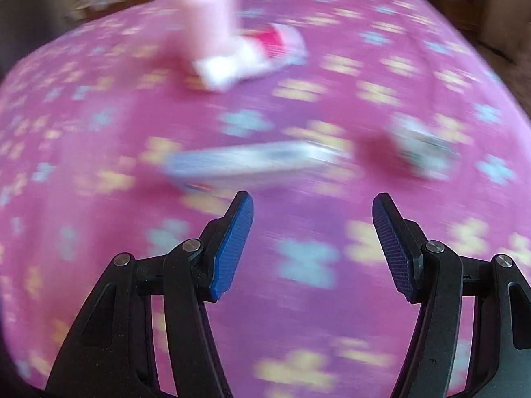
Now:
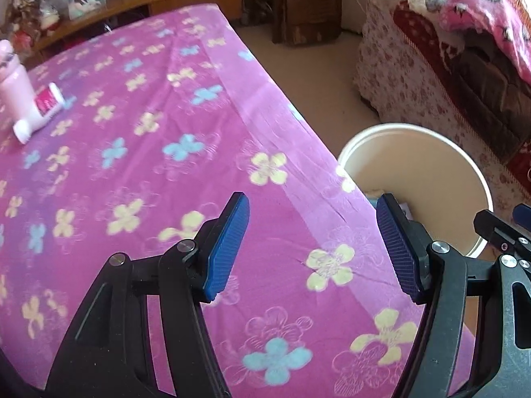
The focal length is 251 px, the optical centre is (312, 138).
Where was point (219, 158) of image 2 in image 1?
[524, 190]
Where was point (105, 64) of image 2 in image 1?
[322, 19]
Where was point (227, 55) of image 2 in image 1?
[479, 70]
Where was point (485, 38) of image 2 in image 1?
out of view
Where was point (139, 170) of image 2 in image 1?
[468, 188]
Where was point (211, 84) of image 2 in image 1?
[487, 103]
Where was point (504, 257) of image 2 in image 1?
on the gripper
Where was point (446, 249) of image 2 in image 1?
on the gripper
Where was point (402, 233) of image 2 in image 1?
on the gripper
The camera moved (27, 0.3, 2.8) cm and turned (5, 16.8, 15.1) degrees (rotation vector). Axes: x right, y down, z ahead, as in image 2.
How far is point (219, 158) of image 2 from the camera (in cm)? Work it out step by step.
Match in image 1: (524, 190)
Lens distortion: too large to triangulate
Depth ≈ 23.1 cm
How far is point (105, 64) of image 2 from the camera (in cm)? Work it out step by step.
Match in image 1: (322, 19)
Lens distortion: too large to triangulate
Depth ≈ 35.0 cm
